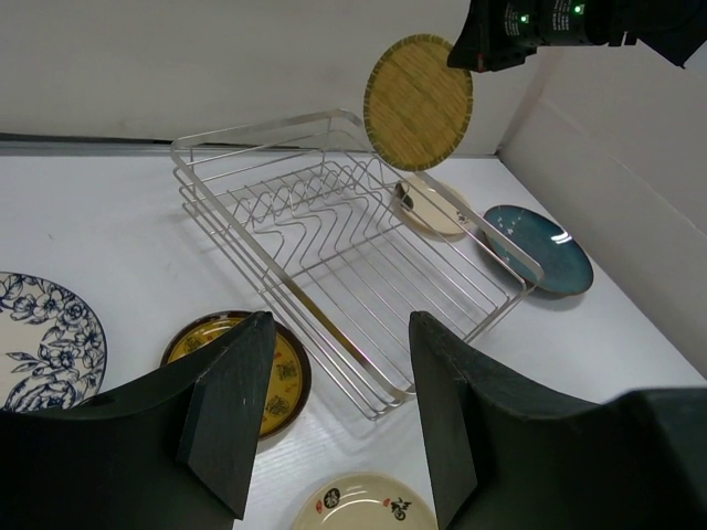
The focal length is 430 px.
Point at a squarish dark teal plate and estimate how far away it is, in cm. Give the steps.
Location: (560, 256)
Opposite edges: (485, 214), (590, 285)
Apparent span = √((590 - 485)² + (285 - 214)²) = 127 px
True span ≈ 21.4 cm
Depth = focal length · true span / apparent span = 430 · 21.4 / 127 = 72.5 cm
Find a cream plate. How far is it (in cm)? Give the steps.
Location: (423, 204)
Opposite edges: (396, 185), (457, 234)
Apparent span = √((457 - 396)² + (234 - 185)²) = 78 px
True span ≈ 13.9 cm
Depth = focal length · true span / apparent span = 430 · 13.9 / 78 = 76.6 cm
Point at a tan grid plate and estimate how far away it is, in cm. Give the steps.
Location: (418, 104)
Opposite edges: (418, 34), (418, 170)
Apparent span = 170 - 34 = 136 px
True span ≈ 17.1 cm
Depth = focal length · true span / apparent span = 430 · 17.1 / 136 = 54.1 cm
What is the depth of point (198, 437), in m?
0.08
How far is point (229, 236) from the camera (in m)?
0.58
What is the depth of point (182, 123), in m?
0.66
